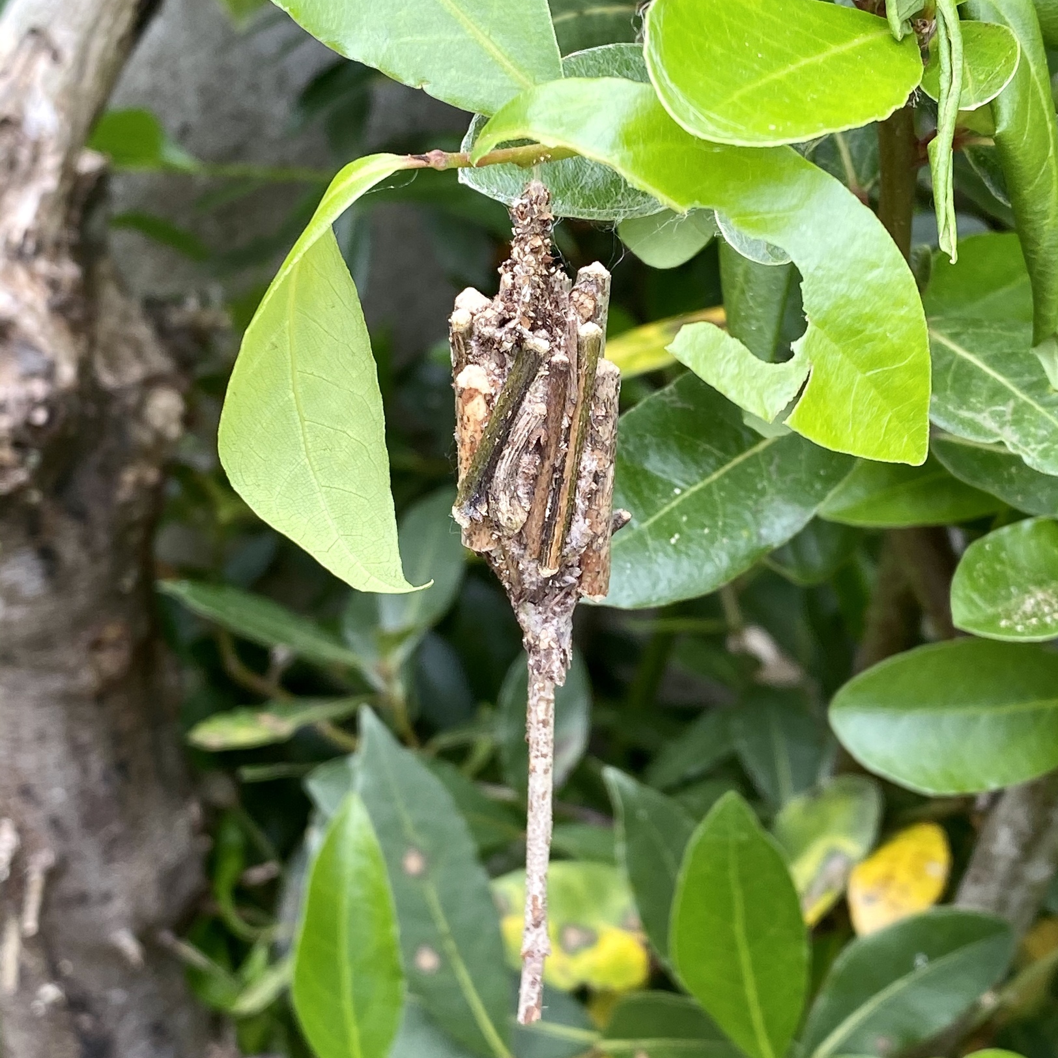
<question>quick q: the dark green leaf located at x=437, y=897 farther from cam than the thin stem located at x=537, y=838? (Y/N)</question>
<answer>Y</answer>
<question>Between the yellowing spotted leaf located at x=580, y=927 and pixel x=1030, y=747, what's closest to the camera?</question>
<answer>Pixel x=1030, y=747</answer>
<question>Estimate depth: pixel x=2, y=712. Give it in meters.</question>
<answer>0.244 m</answer>
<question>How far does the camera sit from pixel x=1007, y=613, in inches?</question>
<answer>6.0 in</answer>
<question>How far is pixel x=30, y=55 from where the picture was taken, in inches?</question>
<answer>8.9 in</answer>
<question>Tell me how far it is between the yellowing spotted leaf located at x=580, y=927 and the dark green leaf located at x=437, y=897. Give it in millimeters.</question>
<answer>24 mm</answer>
